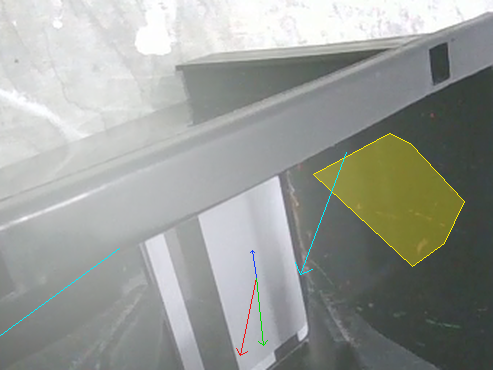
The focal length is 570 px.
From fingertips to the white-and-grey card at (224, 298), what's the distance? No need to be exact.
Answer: 3 cm
